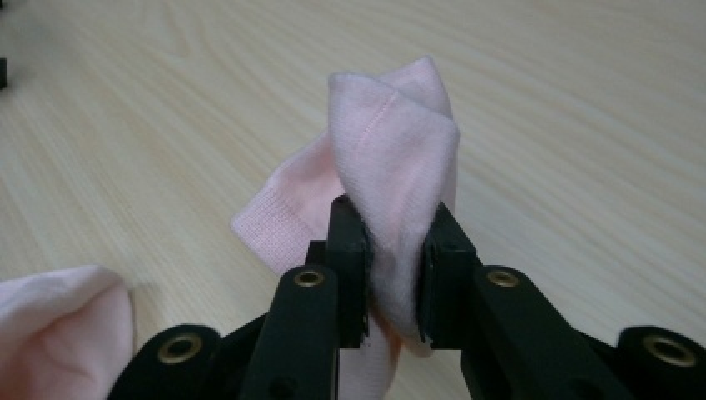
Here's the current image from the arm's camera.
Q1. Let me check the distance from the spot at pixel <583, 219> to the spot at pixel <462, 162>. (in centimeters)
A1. about 6.2 centimeters

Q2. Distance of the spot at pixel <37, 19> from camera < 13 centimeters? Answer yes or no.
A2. no

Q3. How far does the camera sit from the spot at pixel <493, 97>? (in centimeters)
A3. about 20.5 centimeters

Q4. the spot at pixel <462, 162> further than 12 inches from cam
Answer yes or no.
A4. no

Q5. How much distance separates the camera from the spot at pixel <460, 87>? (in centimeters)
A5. about 21.0 centimeters

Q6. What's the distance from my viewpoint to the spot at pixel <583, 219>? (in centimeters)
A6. about 17.0 centimeters

